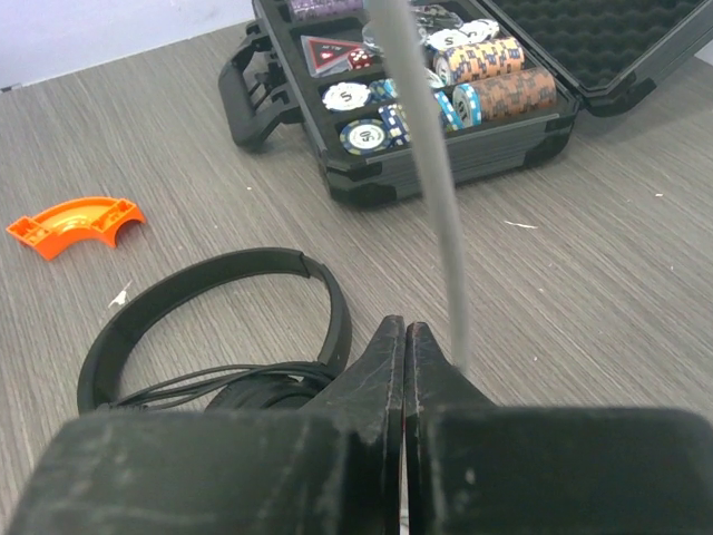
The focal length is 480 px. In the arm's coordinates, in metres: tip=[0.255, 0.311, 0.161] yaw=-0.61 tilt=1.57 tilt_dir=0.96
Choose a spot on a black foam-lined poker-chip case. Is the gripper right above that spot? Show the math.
Black foam-lined poker-chip case: at (612, 45)
Spot straight below the gripper: (402, 479)
Gap right in the picture ≈ 0.172 m
Gap up in the picture ≈ 0.320 m
Picture right, in the arm's axes = (cos(yaw), sin(yaw)) = (cos(-0.61), sin(-0.61)) = (0.820, -0.573)
Picture up, in the arm's axes = (-sin(yaw), cos(yaw)) = (0.573, 0.820)
Move = gap right · picture right + gap up · picture up = 0.172 · (0.820, -0.573) + 0.320 · (0.573, 0.820) = (0.324, 0.164) m
Goal = tip + move = (0.255, 0.311) + (0.324, 0.164) = (0.579, 0.475) m
Length of the move = √(0.324² + 0.164²) = 0.363 m
Lined up (within 0.02 m)? 0.363 ≥ 0.02, so no
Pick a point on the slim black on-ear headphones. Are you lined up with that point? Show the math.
Slim black on-ear headphones: at (280, 385)
Spot straight below the gripper: (402, 479)
Gap right in the picture ≈ -0.060 m
Gap up in the picture ≈ 0.028 m
Picture right, in the arm's axes = (cos(yaw), sin(yaw)) = (cos(-0.61), sin(-0.61)) = (0.820, -0.573)
Picture up, in the arm's axes = (-sin(yaw), cos(yaw)) = (0.573, 0.820)
Move = gap right · picture right + gap up · picture up = -0.060 · (0.820, -0.573) + 0.028 · (0.573, 0.820) = (-0.033, 0.057) m
Goal = tip + move = (0.255, 0.311) + (-0.033, 0.057) = (0.222, 0.368) m
Length of the move = √((-0.033)² + 0.057²) = 0.066 m
Lined up (within 0.02 m)? 0.066 ≥ 0.02, so no
